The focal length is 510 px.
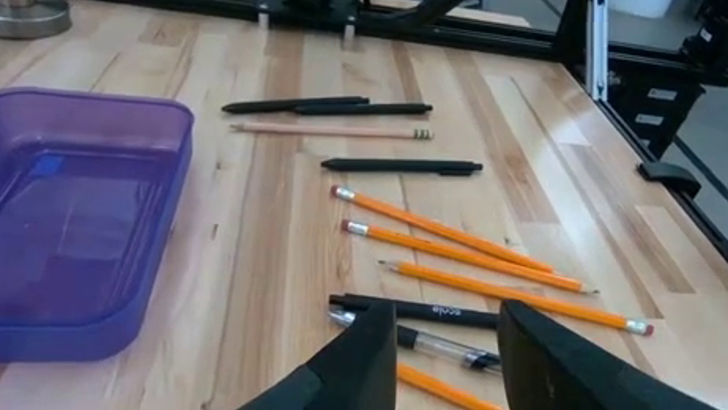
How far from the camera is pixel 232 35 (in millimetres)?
616

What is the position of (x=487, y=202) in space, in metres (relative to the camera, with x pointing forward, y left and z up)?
(0.422, -0.104, 0.002)

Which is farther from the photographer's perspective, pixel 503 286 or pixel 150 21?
pixel 150 21

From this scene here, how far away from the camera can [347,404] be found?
0.062 meters

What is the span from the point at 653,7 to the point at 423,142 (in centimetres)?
394.3

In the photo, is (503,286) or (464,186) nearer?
(503,286)

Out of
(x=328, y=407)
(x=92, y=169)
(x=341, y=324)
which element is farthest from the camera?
(x=92, y=169)

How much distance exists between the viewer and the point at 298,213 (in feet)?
1.240

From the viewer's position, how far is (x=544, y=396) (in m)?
0.077

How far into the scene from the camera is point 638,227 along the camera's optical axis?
16.75 inches

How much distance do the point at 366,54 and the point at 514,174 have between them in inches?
10.36

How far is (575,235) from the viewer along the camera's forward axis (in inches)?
15.86

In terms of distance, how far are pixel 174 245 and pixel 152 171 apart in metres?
0.080

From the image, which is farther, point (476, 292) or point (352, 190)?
point (352, 190)

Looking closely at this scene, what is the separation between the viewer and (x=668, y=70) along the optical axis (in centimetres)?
72.6

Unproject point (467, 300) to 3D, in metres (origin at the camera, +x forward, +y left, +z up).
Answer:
(0.331, -0.069, -0.063)

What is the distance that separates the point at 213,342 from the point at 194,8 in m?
0.501

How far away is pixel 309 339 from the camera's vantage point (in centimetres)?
29.1

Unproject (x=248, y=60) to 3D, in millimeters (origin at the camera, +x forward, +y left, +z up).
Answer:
(569, 123, 154)

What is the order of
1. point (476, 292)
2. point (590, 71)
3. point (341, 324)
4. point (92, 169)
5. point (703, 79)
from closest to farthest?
point (341, 324), point (476, 292), point (92, 169), point (590, 71), point (703, 79)

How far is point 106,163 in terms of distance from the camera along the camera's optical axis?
15.33 inches

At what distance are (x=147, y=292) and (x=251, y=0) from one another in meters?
0.489

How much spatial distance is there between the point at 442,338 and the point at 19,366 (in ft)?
0.720
